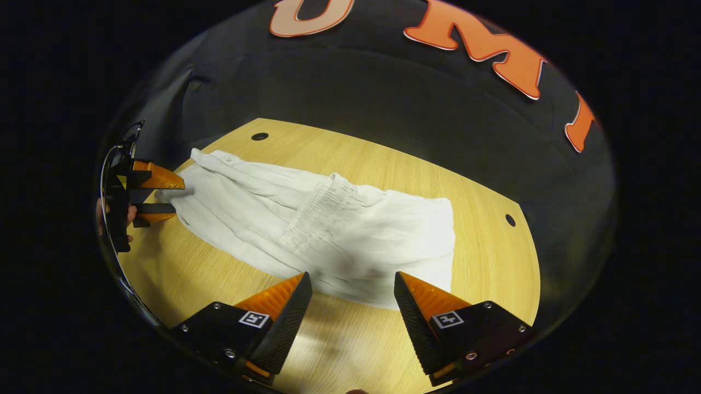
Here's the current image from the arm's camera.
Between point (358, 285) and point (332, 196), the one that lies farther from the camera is point (332, 196).
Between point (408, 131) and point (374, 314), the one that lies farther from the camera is point (408, 131).
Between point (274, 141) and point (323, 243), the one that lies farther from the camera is point (274, 141).
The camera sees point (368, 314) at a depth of 19.4 centimeters.
